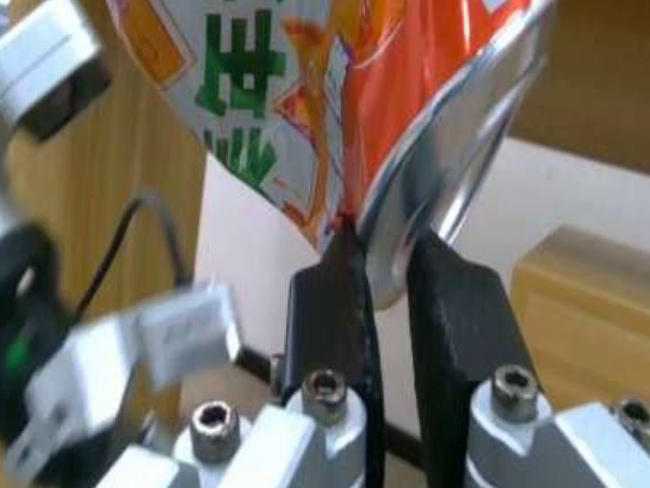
Which has the larger distance to the camera, the spot at column 232, row 269 or the spot at column 535, row 278?
Answer: spot at column 232, row 269
Let me check the distance from the spot at column 535, row 278 to the spot at column 541, row 301. Report lengths in mm. Digits only.
Answer: 15
What's the depth of the spot at column 378, row 144 in this frame in mm? Digits only.
Answer: 131
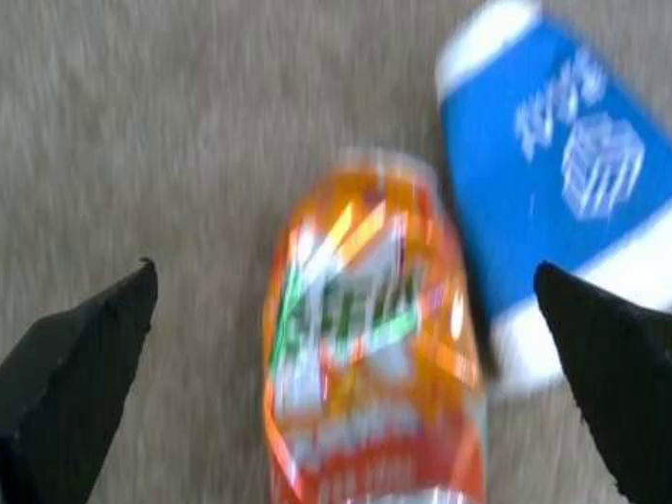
Which has the larger distance to the camera, the spot at column 588, row 13 or the spot at column 272, row 150?
Answer: spot at column 588, row 13
Let me check the distance from the spot at column 641, row 482 to the spot at column 603, row 93. Report lengths in mm. Digits only.
Answer: 167
What's the depth of the spot at column 652, row 405 in this frame in mm? Digits only.
Answer: 89
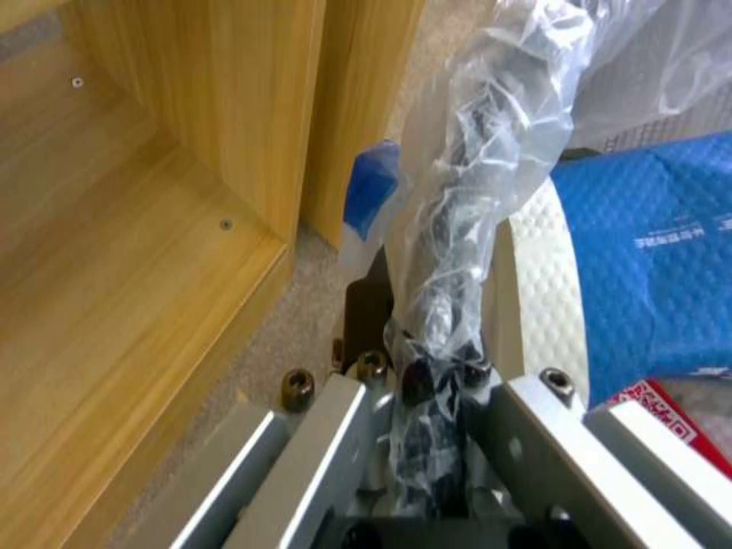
Which has the larger distance to the camera, the spot at column 442, row 309 or the spot at column 190, row 176?
Answer: spot at column 190, row 176
Let me check the distance from the spot at column 98, row 198 to the spot at column 180, row 302. Report lengths in mm. Digits only.
Answer: 137
What's the depth of the spot at column 113, row 455 in this frame in mm? Digits only.
Answer: 340
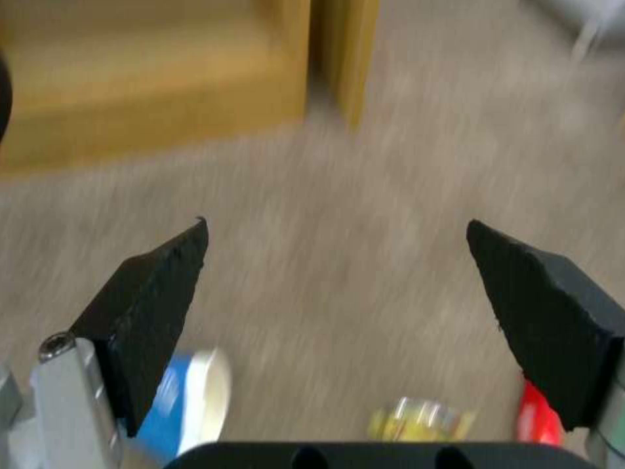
Let me check the distance from the spot at column 173, row 35 to the spot at column 173, row 106. Report lengths in mm. Digits only.
Answer: 129
What's the depth of the spot at column 234, row 24 in this frame in mm? Digits only.
Answer: 675
